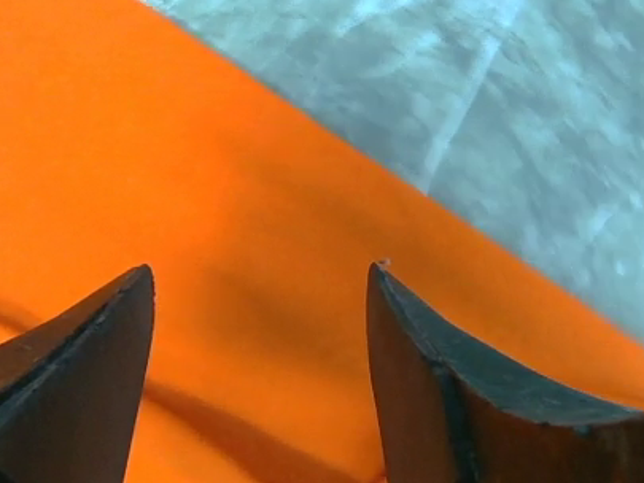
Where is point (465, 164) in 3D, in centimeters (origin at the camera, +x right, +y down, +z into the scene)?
(4.5, -2.5, 20.1)

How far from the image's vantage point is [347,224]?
7.62 inches

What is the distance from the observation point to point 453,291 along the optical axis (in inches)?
8.18

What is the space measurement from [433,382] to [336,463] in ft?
0.46

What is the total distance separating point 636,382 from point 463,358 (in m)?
0.17

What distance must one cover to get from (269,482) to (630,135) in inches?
6.53

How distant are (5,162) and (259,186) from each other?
0.235 ft

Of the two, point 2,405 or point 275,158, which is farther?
point 275,158

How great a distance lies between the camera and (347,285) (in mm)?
199

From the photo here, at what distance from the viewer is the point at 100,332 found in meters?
0.11

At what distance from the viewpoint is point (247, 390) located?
20.0 centimetres

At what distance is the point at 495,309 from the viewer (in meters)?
0.21

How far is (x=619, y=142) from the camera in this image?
0.691 feet

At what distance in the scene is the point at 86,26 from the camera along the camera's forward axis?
0.529ft

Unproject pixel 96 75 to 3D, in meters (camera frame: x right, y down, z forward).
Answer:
(-0.062, -0.046, 0.165)

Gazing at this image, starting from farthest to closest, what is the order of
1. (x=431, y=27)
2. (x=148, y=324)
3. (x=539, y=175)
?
(x=539, y=175), (x=431, y=27), (x=148, y=324)

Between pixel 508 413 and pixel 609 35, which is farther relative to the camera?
pixel 609 35

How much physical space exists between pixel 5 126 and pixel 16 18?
29 mm

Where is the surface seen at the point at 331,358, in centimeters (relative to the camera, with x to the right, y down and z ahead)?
(0.3, 3.7, 20.3)

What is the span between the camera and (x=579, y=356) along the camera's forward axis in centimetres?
22.4

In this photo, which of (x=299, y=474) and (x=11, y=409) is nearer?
(x=11, y=409)

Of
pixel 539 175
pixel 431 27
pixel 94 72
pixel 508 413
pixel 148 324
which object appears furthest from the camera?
pixel 539 175

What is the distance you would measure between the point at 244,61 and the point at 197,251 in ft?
0.19
